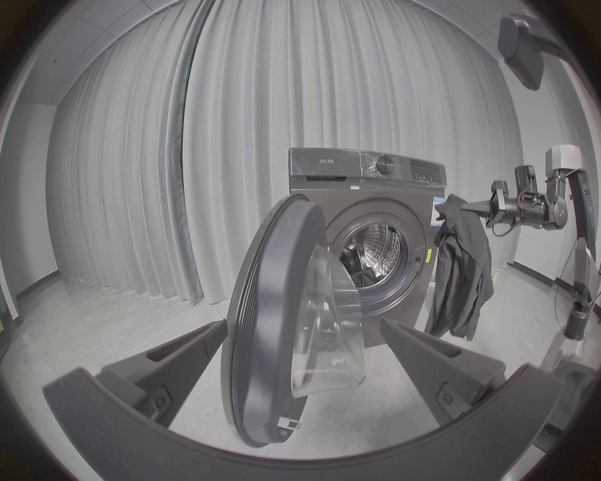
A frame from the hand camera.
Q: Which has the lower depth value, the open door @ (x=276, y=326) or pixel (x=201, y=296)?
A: The open door @ (x=276, y=326)
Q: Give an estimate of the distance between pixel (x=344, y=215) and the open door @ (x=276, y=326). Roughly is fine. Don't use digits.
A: Forty-four centimetres
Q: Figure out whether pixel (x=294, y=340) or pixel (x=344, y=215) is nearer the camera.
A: Pixel (x=294, y=340)
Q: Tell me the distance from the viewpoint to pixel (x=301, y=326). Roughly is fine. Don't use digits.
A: Eighteen centimetres
